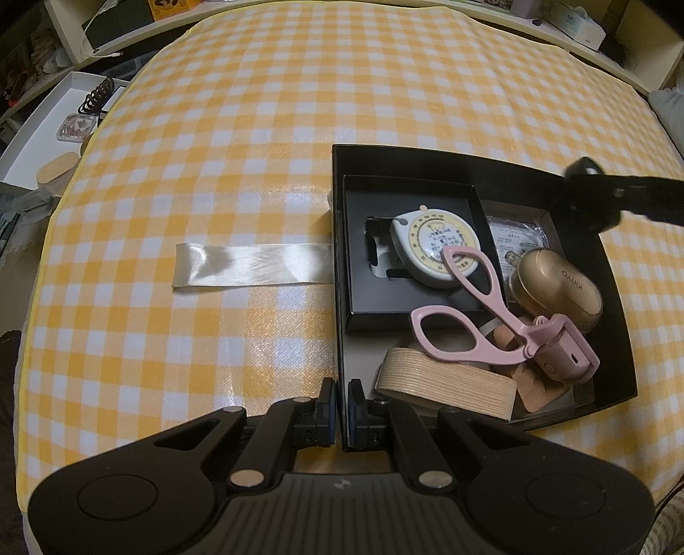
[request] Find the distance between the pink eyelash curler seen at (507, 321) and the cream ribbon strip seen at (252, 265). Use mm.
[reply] 174 millimetres
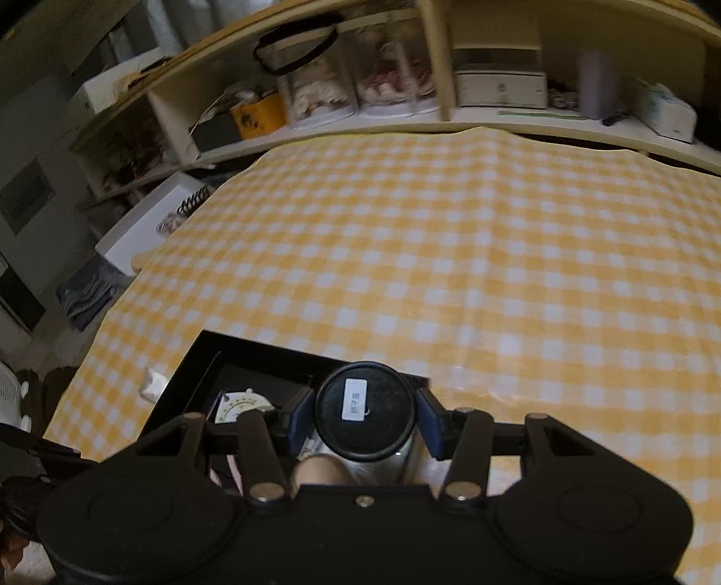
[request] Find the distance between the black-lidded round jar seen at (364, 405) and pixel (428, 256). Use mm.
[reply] 249 millimetres
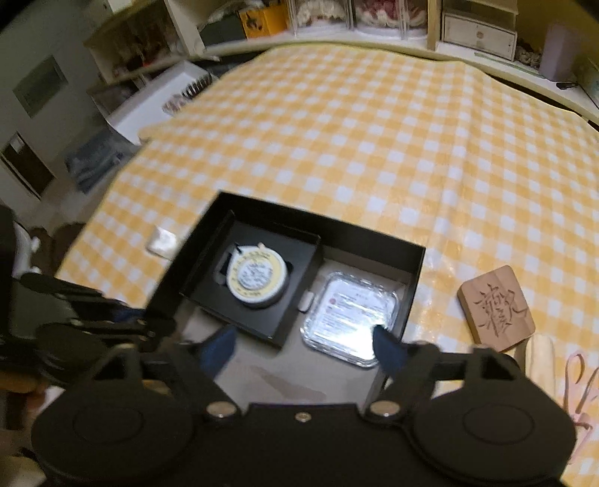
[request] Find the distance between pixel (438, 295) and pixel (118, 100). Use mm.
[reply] 1595 millimetres
